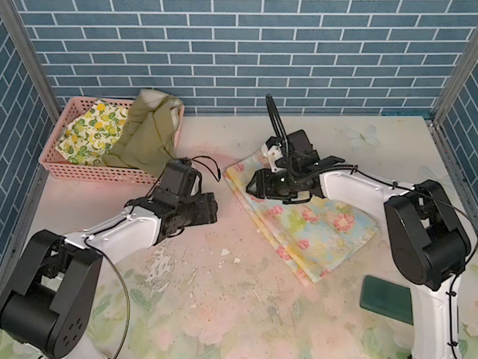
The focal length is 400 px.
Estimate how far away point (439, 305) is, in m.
0.59
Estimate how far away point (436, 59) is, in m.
1.12
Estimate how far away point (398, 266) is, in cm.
59.4
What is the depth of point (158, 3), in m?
0.99
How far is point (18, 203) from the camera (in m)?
1.06
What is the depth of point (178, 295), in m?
0.89
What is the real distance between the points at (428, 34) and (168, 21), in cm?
69.0
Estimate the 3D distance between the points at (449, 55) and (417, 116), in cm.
22.6
